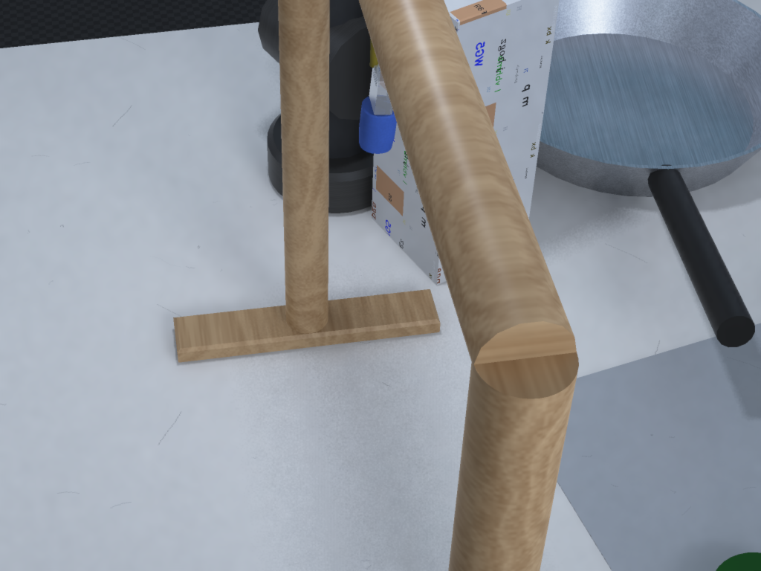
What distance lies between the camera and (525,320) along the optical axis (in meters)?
0.331

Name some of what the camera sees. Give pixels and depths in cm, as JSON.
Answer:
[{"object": "plug", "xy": [377, 117], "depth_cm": 51.3}]

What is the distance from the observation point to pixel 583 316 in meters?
0.883

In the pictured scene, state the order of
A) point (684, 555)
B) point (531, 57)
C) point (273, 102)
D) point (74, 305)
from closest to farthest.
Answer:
point (684, 555) → point (531, 57) → point (74, 305) → point (273, 102)

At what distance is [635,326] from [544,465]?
0.541 metres

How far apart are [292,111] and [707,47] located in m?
0.461

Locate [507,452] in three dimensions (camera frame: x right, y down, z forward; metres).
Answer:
(0.031, 0.041, 0.345)

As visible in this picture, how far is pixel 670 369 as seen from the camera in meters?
0.852

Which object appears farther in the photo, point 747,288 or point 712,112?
point 712,112

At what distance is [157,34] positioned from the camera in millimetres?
1086

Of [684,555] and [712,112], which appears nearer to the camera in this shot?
[684,555]

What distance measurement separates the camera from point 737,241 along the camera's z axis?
3.075ft

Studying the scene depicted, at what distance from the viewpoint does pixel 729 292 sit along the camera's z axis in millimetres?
800

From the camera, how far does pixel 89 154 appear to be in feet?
3.220

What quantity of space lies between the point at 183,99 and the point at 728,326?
0.445 m

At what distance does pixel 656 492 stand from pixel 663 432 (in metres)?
0.045

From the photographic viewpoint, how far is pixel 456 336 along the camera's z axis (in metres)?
0.868

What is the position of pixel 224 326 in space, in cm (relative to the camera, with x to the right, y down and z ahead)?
(-9.4, 2.4, 85.2)
